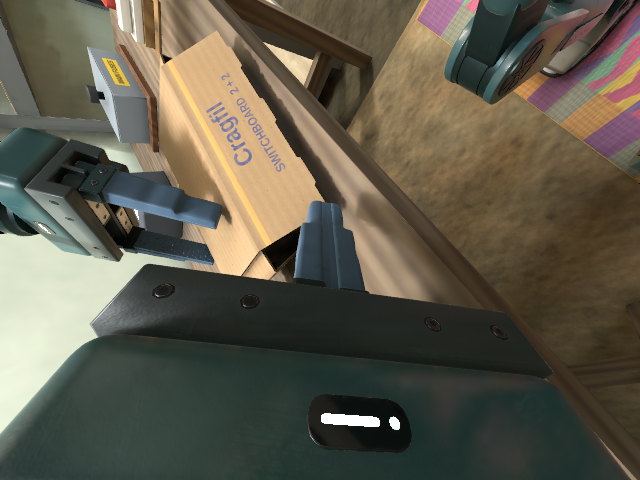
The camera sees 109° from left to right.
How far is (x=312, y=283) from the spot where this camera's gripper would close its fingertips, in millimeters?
78

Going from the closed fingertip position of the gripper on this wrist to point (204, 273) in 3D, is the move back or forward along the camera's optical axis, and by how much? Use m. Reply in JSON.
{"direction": "back", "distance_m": 0.089}

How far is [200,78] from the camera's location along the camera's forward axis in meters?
0.206

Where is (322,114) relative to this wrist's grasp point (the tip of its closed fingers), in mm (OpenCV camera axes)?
(0, -92, 46)

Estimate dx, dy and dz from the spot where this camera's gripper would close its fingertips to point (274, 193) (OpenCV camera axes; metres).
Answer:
(-0.037, -0.020, 0.027)

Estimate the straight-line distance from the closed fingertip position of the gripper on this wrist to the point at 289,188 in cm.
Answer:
4.4

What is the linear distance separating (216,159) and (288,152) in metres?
0.061

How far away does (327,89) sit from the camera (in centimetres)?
112.1

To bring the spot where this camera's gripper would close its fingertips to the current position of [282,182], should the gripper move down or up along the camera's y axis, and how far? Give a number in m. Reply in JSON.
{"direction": "up", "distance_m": 0.029}

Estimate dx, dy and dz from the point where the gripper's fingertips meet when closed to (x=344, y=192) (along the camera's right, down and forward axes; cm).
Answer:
(1.7, -2.2, 3.1)

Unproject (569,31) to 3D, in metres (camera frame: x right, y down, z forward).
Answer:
(0.393, -0.328, 0.362)

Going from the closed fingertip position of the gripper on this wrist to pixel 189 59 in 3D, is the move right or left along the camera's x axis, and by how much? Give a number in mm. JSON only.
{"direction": "left", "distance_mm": 121}

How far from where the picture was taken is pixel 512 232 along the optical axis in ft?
2.513

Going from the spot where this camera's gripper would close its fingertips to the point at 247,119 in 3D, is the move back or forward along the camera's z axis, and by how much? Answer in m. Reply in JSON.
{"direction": "forward", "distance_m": 0.041}

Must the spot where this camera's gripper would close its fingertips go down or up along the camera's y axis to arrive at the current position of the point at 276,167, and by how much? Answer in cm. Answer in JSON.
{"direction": "up", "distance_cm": 4.1}

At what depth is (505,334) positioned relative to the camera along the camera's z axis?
0.218 ft

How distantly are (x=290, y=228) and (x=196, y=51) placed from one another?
0.192 m

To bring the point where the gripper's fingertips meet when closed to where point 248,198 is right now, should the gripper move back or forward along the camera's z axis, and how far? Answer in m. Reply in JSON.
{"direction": "forward", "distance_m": 0.029}

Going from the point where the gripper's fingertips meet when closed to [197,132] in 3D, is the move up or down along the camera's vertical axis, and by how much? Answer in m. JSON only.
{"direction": "up", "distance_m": 0.076}

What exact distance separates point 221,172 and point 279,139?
0.054 meters
